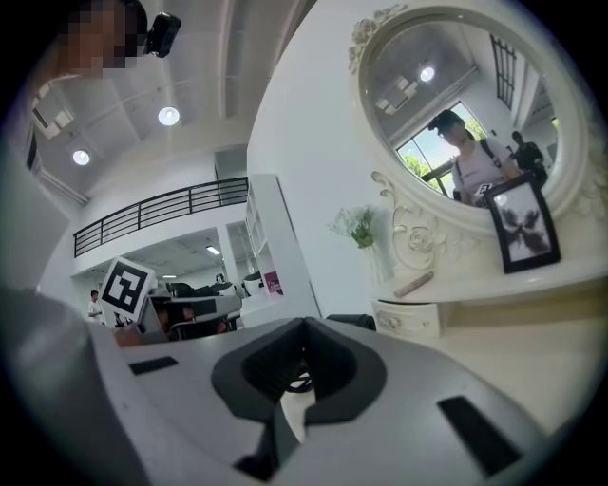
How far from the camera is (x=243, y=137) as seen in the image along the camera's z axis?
3.703 metres

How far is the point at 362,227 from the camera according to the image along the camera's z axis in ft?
1.390

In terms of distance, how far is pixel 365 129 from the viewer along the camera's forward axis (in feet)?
1.138

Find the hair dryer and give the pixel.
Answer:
(353, 324)

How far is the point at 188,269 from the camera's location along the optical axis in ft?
12.522

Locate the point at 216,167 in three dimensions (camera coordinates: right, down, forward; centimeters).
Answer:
(-264.4, -229.3, 361.8)

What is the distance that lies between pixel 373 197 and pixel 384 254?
19.0 cm

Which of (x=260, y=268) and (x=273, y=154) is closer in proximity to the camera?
(x=273, y=154)

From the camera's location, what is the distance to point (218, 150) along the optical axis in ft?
11.824

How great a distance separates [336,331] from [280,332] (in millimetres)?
35

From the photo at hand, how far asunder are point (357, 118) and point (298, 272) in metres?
1.096

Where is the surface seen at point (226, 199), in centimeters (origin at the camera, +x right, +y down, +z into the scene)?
(-201.1, -114.1, 337.0)

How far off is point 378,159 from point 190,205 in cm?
426.7

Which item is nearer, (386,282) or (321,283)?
(386,282)

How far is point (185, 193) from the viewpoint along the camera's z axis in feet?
10.297

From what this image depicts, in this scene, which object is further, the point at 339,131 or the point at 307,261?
the point at 307,261

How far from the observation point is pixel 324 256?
88.3 centimetres

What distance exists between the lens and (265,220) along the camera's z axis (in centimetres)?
121.4
